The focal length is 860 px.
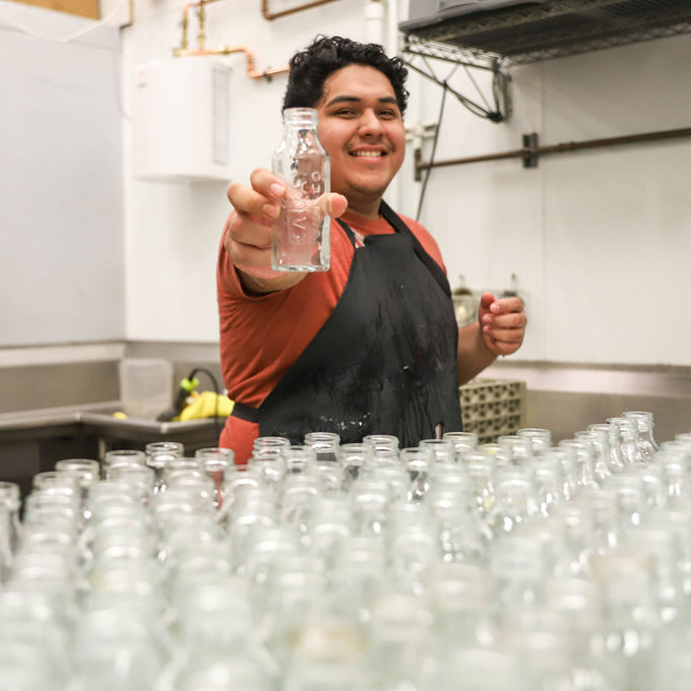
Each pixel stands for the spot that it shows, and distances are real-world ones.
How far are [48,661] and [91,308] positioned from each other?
4.01m

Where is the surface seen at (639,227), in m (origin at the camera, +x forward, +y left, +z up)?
(2.85, -0.97, 0.39)

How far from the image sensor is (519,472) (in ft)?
3.34

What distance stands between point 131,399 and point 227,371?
2.44 m

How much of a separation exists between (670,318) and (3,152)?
2989 mm

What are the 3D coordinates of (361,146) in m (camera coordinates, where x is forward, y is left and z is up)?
(1.94, -0.04, 0.45)

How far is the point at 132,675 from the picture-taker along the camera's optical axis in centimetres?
54

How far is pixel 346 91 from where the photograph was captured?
1.95 metres

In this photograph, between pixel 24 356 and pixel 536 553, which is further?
pixel 24 356

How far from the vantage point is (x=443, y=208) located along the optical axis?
3334 mm

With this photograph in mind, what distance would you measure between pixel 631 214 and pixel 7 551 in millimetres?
2464

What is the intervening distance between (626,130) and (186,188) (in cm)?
220

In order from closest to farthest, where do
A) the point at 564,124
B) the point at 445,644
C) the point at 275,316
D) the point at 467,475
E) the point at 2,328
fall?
1. the point at 445,644
2. the point at 467,475
3. the point at 275,316
4. the point at 564,124
5. the point at 2,328

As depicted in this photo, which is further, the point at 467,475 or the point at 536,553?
the point at 467,475

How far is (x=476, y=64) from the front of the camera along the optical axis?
309 centimetres

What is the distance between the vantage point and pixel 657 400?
2.80 metres

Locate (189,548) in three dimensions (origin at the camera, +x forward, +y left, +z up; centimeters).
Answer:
(76, 14, -18)

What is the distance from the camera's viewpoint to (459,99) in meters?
3.15

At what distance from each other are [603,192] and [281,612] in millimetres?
2562

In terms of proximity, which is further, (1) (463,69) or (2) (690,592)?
(1) (463,69)

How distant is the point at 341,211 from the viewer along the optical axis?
137 cm

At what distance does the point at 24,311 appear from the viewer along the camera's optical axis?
407cm

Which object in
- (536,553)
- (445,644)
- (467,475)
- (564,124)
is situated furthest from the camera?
(564,124)
